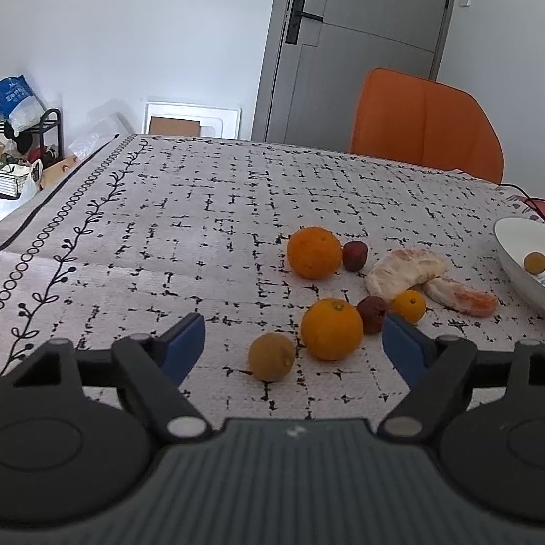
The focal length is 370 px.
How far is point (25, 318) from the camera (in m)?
0.19
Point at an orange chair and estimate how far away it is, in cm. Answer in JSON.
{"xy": [424, 128], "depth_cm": 89.8}
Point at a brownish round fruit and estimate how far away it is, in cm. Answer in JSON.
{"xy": [272, 357], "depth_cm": 19.1}
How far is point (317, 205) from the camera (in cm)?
39.9
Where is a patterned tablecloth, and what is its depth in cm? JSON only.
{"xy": [200, 218], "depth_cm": 33.4}
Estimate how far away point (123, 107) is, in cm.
159.0
